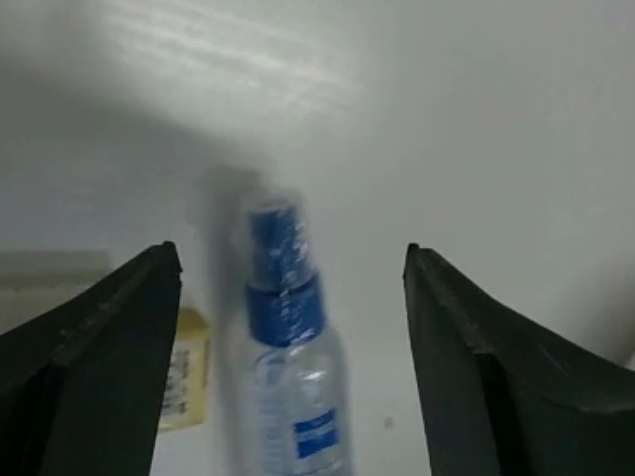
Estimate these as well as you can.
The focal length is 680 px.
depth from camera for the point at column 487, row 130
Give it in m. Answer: Its depth is about 0.233 m.
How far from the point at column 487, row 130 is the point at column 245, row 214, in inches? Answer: Just about 3.7 in.
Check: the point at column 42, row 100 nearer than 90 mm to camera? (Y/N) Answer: N
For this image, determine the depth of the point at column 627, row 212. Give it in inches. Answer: About 11.2 in from the camera.
